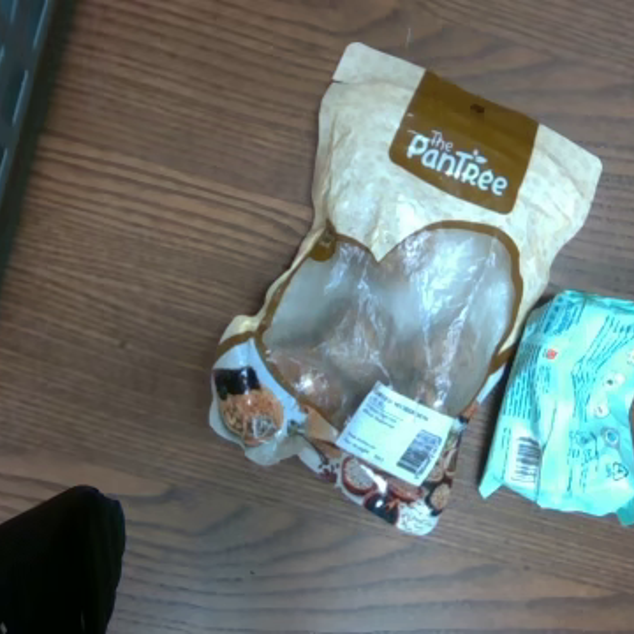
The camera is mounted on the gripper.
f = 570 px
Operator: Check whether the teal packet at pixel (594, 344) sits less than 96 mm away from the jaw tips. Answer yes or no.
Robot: no
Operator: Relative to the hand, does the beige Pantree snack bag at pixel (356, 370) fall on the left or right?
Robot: Hmm, left.
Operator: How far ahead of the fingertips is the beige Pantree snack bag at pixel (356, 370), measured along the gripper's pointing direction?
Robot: I'd say 16.6 cm.
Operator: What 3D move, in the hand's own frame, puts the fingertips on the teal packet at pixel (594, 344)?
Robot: The hand-frame displacement from the fingertips to the teal packet at pixel (594, 344) is 10.4 cm right, 6.6 cm down and 18.1 cm forward.
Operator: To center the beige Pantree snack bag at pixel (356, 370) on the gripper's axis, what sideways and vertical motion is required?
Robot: Move the gripper 1.4 cm left and 7.2 cm down.
